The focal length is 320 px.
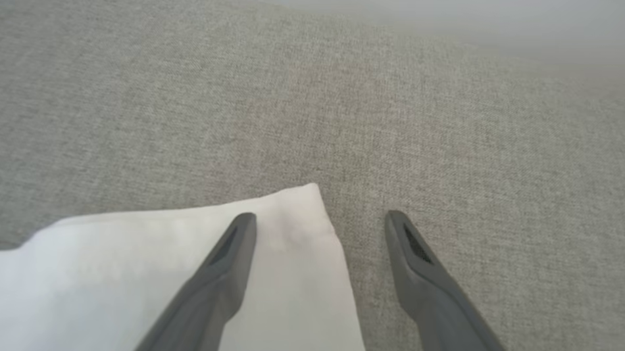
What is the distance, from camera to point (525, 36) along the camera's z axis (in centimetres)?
27.5

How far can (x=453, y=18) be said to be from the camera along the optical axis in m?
0.278

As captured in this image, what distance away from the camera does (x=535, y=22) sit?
0.264 meters

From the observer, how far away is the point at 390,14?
290 mm

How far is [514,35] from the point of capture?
10.94 inches

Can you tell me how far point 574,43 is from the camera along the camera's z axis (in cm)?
27.0

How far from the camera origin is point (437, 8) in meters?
0.275

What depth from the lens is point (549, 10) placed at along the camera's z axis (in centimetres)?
25.3
